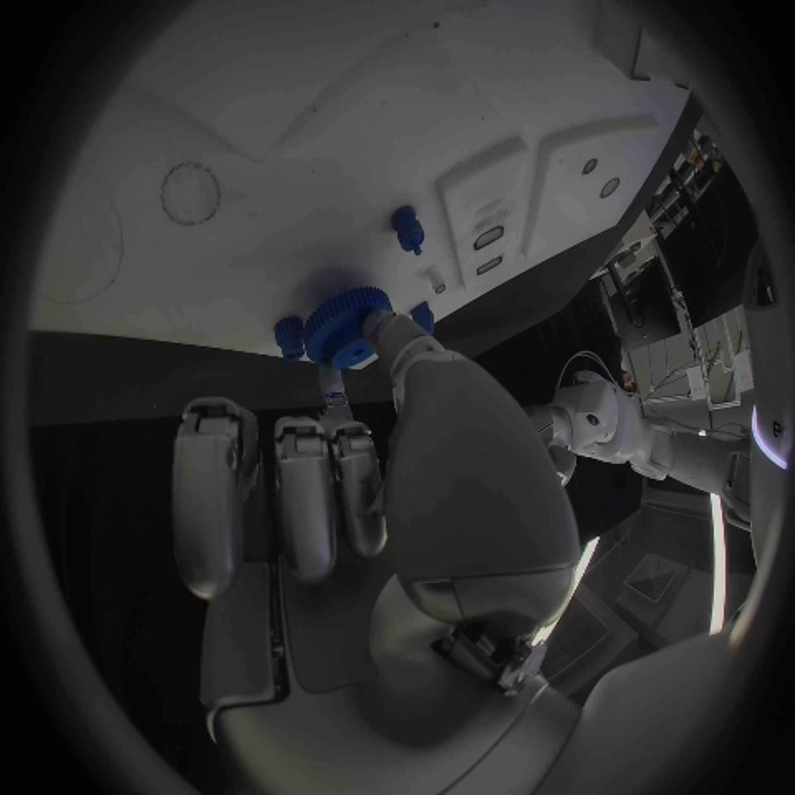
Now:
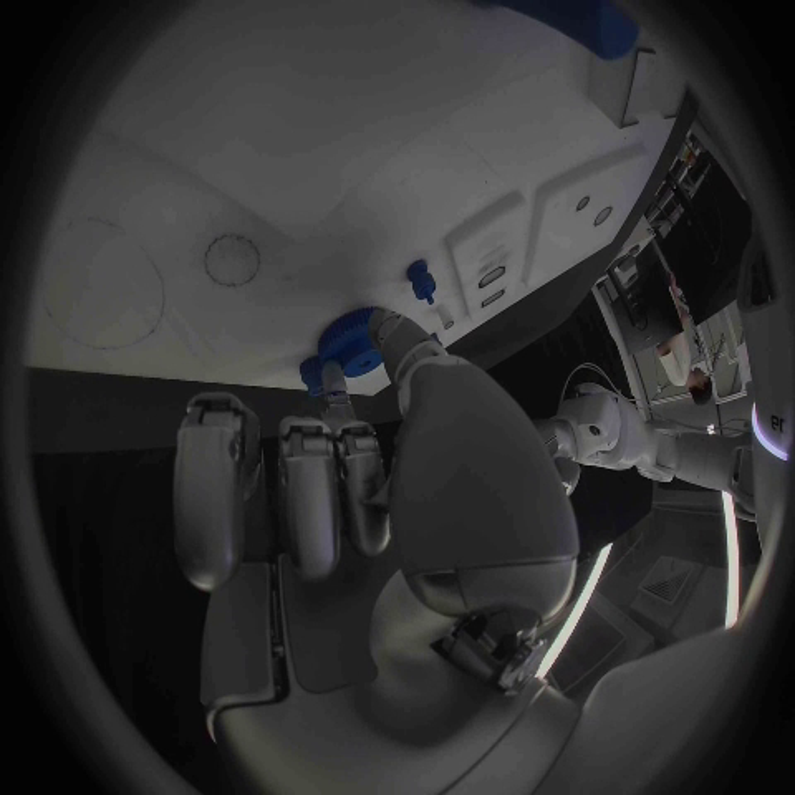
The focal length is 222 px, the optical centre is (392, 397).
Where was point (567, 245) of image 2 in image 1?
[571, 216]
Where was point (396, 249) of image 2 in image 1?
[379, 188]
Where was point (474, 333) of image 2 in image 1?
[469, 307]
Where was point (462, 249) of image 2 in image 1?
[456, 195]
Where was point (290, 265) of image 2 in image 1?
[255, 200]
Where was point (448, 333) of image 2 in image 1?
[439, 300]
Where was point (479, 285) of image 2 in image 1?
[474, 246]
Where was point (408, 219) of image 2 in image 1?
[391, 152]
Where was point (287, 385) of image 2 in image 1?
[262, 350]
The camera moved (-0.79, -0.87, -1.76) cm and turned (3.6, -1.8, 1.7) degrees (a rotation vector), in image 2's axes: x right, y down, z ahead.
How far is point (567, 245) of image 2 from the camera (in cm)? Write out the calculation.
Match in image 1: (571, 216)
Lens distortion: too large to triangulate
Estimated depth ≈ 15.0 cm
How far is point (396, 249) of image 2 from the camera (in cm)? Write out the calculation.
Match in image 1: (379, 188)
Lens distortion: too large to triangulate
Estimated depth ≈ 10.7 cm
